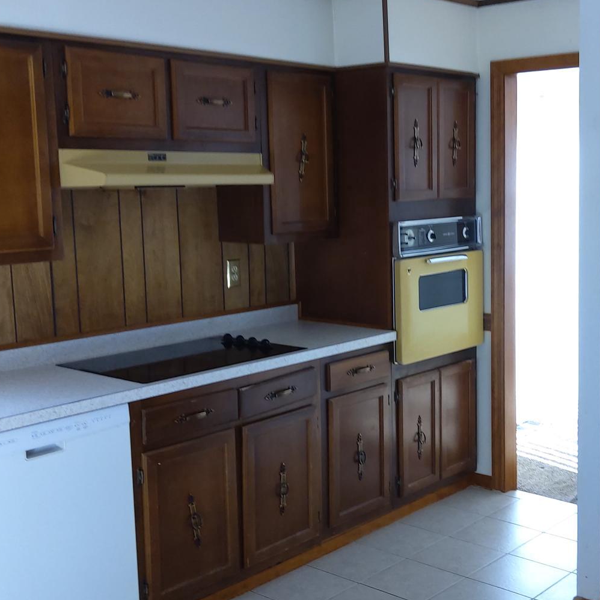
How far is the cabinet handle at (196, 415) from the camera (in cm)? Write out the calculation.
Opposite edges: (175, 421), (212, 411)
True span ≈ 13.7 cm
Span in pixels = √((212 - 175)² + (421 - 411)²) = 38 px
Focal length ≈ 920 px
Distance from the camera = focal length × true span / span in pixels = 920 × 13.7 / 38 = 331.7 cm
